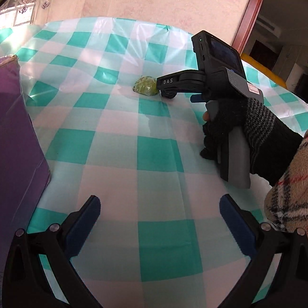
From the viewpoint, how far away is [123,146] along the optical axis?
7.02 inches

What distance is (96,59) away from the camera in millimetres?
293

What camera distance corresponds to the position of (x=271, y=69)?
257.9 cm

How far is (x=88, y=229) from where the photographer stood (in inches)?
3.34

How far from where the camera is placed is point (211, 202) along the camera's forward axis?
0.151 meters

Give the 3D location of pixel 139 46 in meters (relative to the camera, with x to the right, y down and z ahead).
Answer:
(-0.044, -0.292, 0.317)

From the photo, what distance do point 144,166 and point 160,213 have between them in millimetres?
56

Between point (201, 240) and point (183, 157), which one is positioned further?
point (183, 157)

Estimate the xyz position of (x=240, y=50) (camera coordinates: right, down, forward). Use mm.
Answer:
(450, -553, 529)

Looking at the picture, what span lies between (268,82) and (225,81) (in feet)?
1.484

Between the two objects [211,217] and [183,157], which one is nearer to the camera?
[211,217]

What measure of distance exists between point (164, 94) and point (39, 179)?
27.3 cm

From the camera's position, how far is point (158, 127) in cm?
22.1

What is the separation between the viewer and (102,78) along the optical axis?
0.284 m

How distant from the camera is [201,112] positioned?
0.299m

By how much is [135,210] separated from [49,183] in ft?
0.306

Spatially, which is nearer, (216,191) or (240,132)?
(240,132)

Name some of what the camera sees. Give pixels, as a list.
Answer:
- purple box [2,133]
